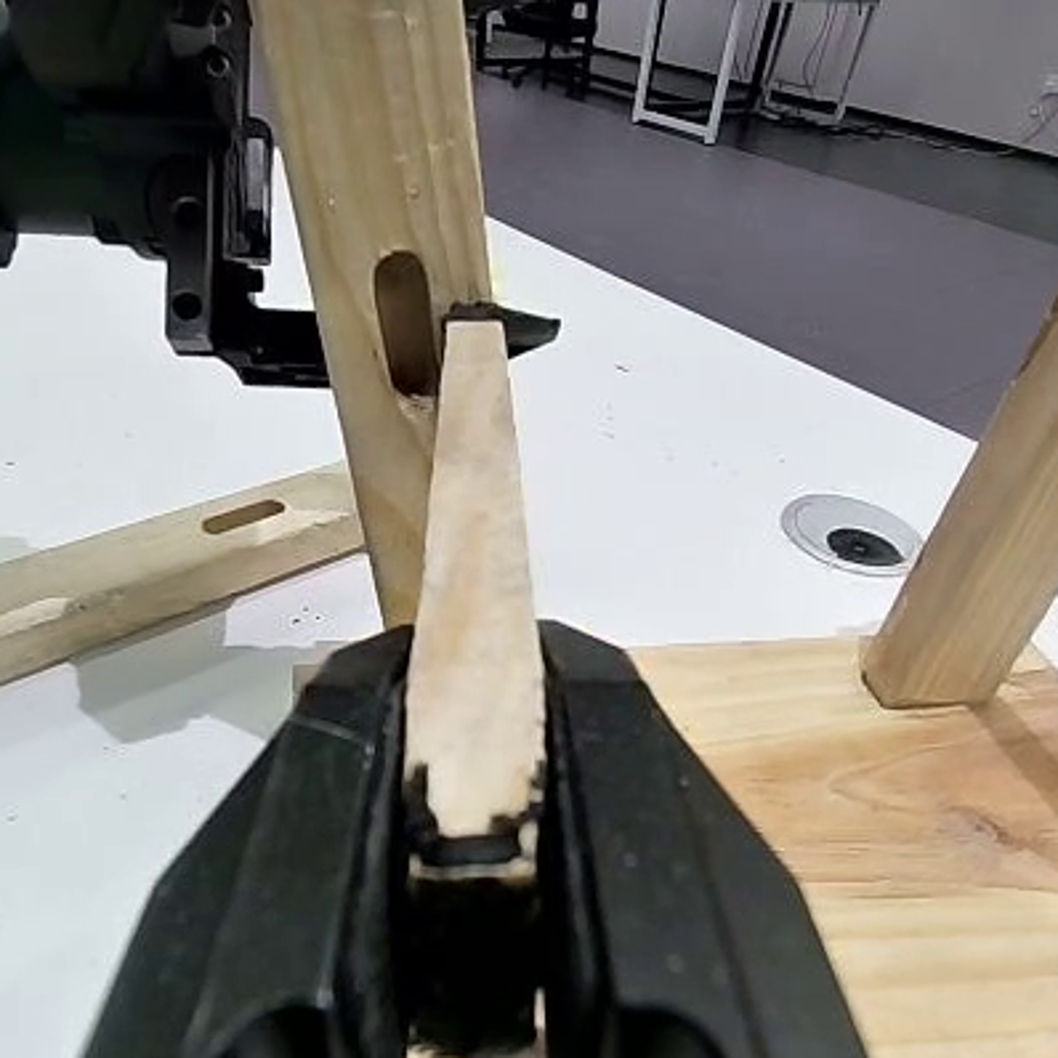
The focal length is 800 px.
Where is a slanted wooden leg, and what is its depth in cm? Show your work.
Position in the image: (370, 150)
Opposite edges: (308, 269), (485, 234)
Size in pixels = sqrt((485 - 308)^2 + (269 - 234)^2) = 180 px
Real size ≈ 3.4 cm
Distance = focal length * real size / size in pixels = 800 * 3.4 / 180 = 15.1 cm
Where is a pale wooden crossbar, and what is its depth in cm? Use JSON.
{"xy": [474, 551], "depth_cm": 9.2}
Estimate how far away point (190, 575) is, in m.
0.27
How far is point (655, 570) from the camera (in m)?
0.32
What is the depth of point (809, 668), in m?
0.26
